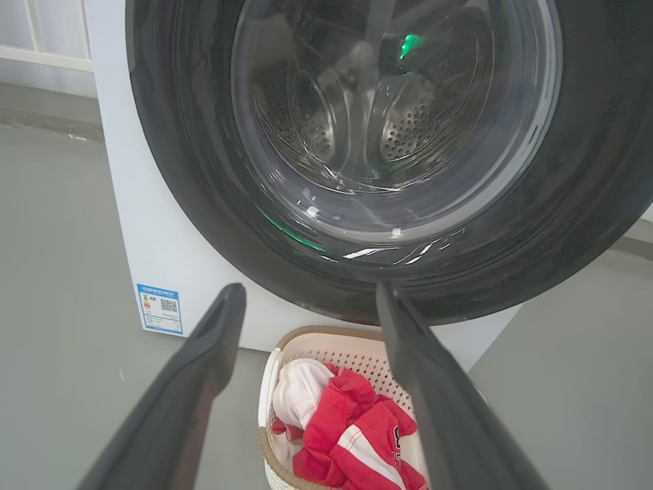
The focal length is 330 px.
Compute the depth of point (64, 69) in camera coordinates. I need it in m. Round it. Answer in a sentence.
The distance between the lens and point (64, 69) is 1.16m.
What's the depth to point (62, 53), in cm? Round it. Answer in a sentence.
The depth of point (62, 53) is 111cm.
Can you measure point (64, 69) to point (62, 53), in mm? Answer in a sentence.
The segment joining point (64, 69) and point (62, 53) has a length of 73mm.
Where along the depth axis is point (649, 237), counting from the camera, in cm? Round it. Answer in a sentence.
The depth of point (649, 237) is 146cm.
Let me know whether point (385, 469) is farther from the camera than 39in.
no
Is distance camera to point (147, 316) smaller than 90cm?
yes
